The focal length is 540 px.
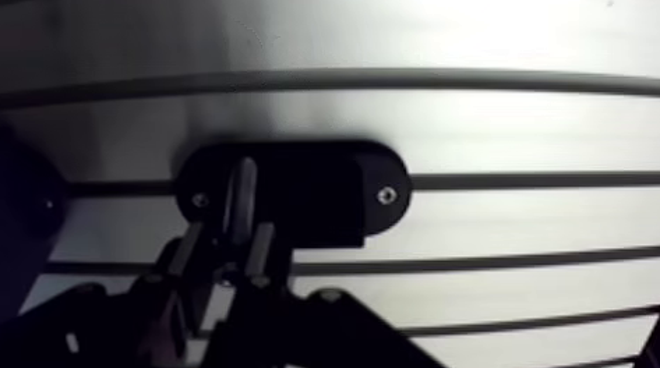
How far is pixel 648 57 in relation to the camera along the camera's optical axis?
0.674 ft

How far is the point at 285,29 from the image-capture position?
202 mm

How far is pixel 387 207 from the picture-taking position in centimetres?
23.1

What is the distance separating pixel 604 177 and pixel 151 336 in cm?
22.5

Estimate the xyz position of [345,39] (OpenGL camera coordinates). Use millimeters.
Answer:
(6, 56, -204)

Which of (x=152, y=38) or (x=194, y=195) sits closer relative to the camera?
(x=152, y=38)

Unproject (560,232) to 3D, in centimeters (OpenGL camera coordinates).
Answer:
(11.9, -2.5, -25.7)

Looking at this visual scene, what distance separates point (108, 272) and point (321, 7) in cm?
18.1

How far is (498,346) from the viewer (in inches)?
11.90

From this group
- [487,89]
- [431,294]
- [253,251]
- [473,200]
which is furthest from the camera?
[431,294]

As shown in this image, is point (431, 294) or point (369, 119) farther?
point (431, 294)

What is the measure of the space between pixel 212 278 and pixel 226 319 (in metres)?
0.050

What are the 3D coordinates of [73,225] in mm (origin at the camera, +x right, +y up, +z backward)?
(-132, -21, -252)

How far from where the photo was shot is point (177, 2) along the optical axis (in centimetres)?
19.5

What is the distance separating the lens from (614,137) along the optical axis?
8.97 inches

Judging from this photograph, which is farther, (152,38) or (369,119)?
(369,119)

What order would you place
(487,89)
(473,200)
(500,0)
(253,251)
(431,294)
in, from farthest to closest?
(431,294)
(473,200)
(487,89)
(500,0)
(253,251)

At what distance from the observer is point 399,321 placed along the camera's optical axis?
288mm

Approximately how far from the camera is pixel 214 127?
224mm

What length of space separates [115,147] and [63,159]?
30 millimetres

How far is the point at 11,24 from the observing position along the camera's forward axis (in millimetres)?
195

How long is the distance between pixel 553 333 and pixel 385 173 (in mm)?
166

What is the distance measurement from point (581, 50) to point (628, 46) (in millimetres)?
25
